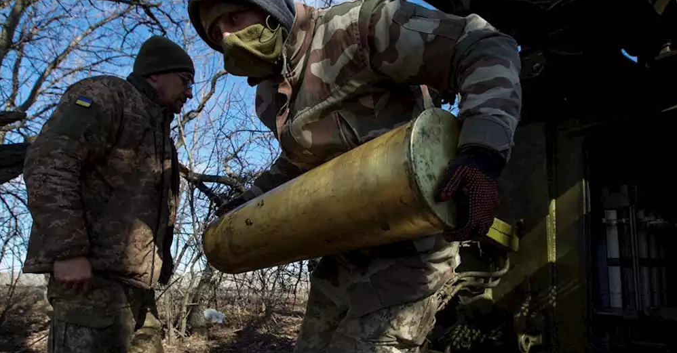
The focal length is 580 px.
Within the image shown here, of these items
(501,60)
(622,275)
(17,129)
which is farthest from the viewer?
(17,129)

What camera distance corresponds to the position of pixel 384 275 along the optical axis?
2.05 metres

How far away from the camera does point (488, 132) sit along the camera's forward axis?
1527mm

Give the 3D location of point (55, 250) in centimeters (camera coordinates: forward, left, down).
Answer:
(255, 123, 32)

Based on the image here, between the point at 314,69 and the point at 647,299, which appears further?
the point at 647,299

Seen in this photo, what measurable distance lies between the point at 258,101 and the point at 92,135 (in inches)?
35.3

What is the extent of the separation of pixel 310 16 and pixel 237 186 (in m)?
3.09

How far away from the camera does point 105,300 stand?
8.88 ft

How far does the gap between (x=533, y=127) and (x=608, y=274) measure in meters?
1.20

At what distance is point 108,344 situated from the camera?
2.68 m

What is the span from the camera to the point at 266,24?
6.94 feet

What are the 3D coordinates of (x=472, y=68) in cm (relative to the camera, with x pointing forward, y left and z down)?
(169, -39, -32)

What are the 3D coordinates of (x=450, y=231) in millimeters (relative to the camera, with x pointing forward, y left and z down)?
(1526, -298, 147)

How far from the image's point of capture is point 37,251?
2.78 m

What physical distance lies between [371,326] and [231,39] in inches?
44.3

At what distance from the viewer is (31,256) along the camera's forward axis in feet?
9.08

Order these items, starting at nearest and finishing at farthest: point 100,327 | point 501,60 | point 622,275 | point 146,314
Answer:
1. point 501,60
2. point 100,327
3. point 146,314
4. point 622,275

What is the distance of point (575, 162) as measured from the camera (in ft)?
13.3

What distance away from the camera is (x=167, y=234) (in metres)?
3.22

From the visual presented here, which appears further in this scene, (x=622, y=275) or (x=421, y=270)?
(x=622, y=275)

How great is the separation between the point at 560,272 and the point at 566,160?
0.80 m

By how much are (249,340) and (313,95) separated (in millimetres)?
5432

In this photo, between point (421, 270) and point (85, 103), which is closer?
point (421, 270)
